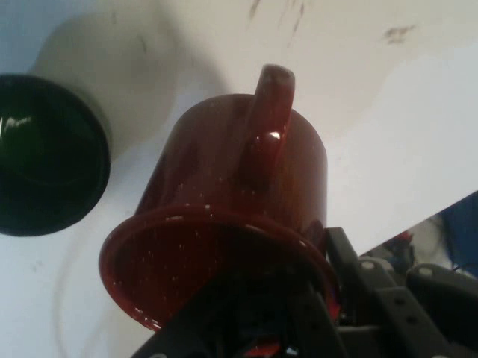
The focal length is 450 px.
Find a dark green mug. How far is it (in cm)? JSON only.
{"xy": [45, 155], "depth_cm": 31.7}
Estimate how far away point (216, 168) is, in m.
0.154
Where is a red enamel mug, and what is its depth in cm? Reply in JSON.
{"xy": [231, 216], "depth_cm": 13.6}
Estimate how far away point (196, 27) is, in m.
0.317
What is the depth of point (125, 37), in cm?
31.1
